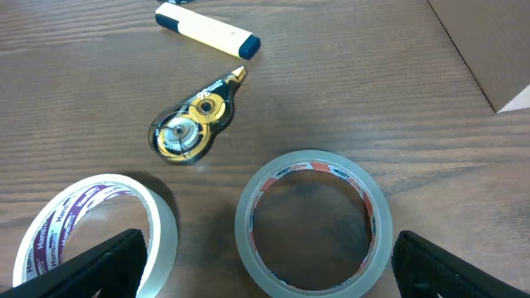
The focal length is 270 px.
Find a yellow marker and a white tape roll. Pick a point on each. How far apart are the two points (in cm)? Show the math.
Yellow marker: pixel (224, 36), depth ≈ 24.3 cm
White tape roll: pixel (308, 160), depth ≈ 18.0 cm
Offset across the image ≈ 12.8 cm
Depth offset = 24.3 − 18.0 = 6.3 cm
Straight-line distance = √(offset across the image² + depth offset²) = √(12.8² + 6.3²) = 14.3 cm
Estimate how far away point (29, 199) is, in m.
0.206
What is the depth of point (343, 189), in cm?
18.0
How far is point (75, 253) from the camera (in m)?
0.182
